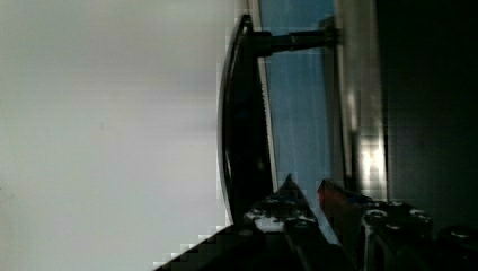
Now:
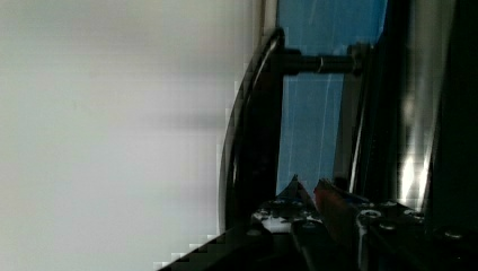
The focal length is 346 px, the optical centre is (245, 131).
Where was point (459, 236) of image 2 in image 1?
on the gripper
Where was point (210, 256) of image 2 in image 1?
on the gripper
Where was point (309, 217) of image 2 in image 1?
on the gripper
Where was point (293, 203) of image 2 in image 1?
on the gripper
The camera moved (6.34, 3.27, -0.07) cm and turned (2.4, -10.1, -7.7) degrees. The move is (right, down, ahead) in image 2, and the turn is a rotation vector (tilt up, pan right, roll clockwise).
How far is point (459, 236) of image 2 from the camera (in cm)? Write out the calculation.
Same point in image 1: it moves with the camera, so can't triangulate
Depth by eye ≈ 10.3 cm
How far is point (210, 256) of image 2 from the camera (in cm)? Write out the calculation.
Same point in image 1: it moves with the camera, so can't triangulate
Depth by eye ≈ 9.3 cm
